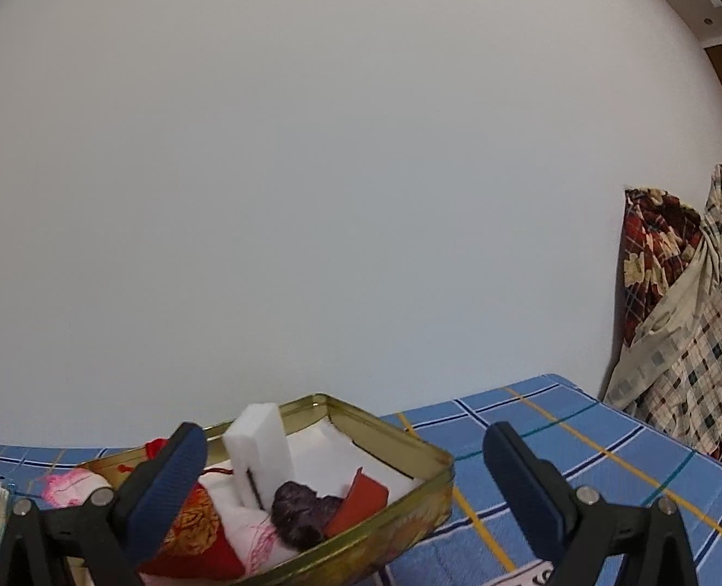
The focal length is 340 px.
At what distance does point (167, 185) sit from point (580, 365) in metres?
0.65

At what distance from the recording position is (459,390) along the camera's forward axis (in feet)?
1.34

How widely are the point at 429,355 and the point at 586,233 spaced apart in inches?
13.17

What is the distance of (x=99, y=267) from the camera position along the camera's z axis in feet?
0.98

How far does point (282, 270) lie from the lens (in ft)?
1.14

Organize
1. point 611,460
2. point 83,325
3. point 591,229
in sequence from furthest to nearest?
1. point 591,229
2. point 83,325
3. point 611,460

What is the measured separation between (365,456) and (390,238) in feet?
0.77

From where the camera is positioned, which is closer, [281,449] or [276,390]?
[281,449]

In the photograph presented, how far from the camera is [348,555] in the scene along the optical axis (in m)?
0.14

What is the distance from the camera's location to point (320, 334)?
1.189ft

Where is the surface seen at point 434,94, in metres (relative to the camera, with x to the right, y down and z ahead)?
(0.096, -0.255, 0.365)

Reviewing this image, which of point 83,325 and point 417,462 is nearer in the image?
point 417,462

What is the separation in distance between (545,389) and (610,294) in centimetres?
24.6

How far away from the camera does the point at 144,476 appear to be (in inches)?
2.49

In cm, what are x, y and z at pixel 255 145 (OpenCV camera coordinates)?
(-11.3, -16.6, 32.9)

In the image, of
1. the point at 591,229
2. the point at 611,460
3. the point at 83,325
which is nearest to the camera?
the point at 611,460

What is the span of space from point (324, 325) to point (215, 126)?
260 mm

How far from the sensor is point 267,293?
347mm

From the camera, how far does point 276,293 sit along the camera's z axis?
34.9cm

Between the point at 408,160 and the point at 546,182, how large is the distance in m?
0.22

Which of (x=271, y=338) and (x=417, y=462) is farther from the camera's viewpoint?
(x=271, y=338)

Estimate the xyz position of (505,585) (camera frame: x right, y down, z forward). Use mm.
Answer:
(89, 167, 124)

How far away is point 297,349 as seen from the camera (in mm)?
357
